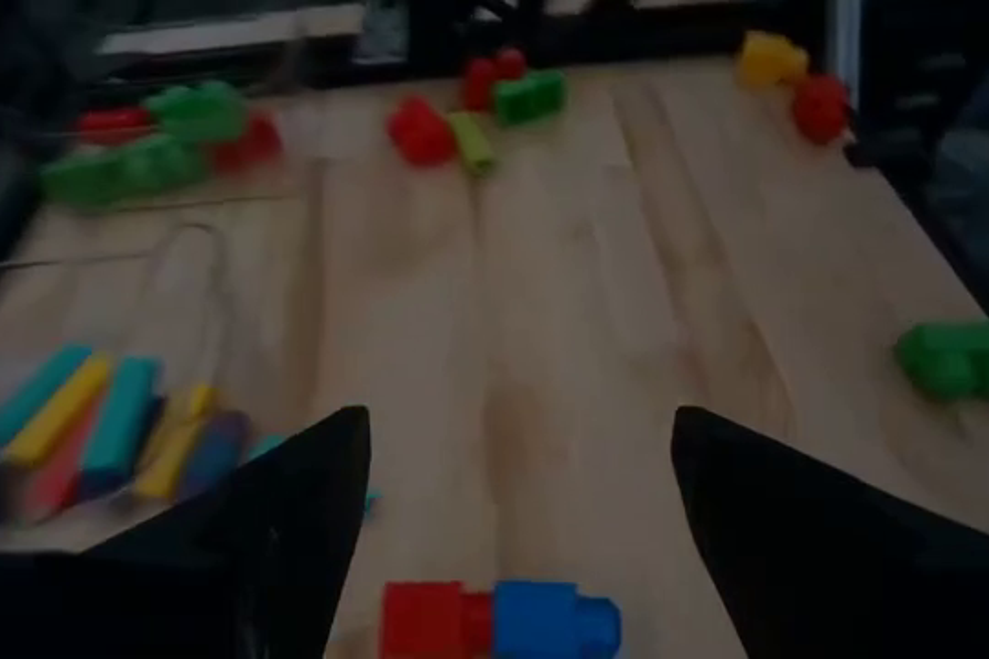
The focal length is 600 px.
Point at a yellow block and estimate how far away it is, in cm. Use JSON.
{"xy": [30, 447], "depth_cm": 35.4}
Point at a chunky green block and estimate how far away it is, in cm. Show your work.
Pixel: (202, 116)
Edge pixels: (195, 88), (195, 141)
Size in pixels = 141 - 88 = 53 px
Actual size: about 4.2 cm
Distance = focal length * actual size / size in pixels = 600 * 4.2 / 53 = 47.5 cm
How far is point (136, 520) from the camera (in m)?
0.339
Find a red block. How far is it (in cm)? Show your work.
Pixel: (418, 127)
Edge pixels: (395, 109), (446, 160)
Size in pixels = sqrt((446 - 395)^2 + (160 - 109)^2) = 72 px
Actual size: about 6.5 cm
Distance = focal length * actual size / size in pixels = 600 * 6.5 / 72 = 54.2 cm
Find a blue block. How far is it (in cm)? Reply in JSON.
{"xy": [10, 418], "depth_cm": 36.7}
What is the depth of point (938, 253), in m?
0.424
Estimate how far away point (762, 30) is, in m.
0.586
